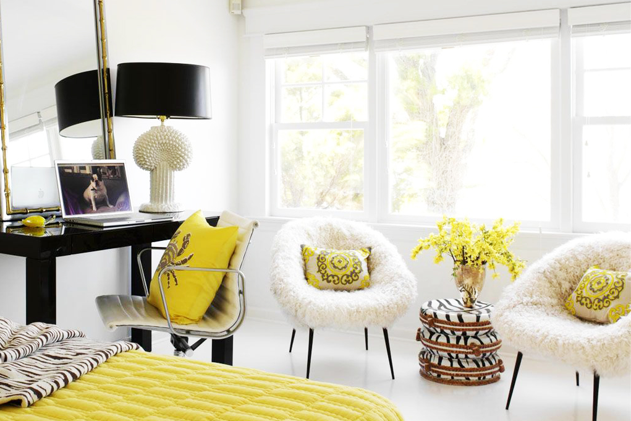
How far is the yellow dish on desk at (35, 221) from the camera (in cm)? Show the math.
Endpoints: (21, 221), (46, 221)
Physical size: about 10.9 cm
Apparent size = 46 - 21 = 25 px
Focal length: about 640 px
Distance = focal length * physical size / apparent size = 640 * 10.9 / 25 = 279.0 cm
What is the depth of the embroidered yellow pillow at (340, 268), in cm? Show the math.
Endpoints: (303, 267), (369, 270)
Physical size: about 37.7 cm
Apparent size = sqrt((369 - 303)^2 + (270 - 267)^2) = 66 px
Distance = focal length * physical size / apparent size = 640 * 37.7 / 66 = 365.6 cm
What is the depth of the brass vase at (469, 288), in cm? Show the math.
Endpoints: (467, 264), (467, 308)
Physical size: about 23.2 cm
Apparent size = 308 - 264 = 44 px
Distance = focal length * physical size / apparent size = 640 * 23.2 / 44 = 337.5 cm
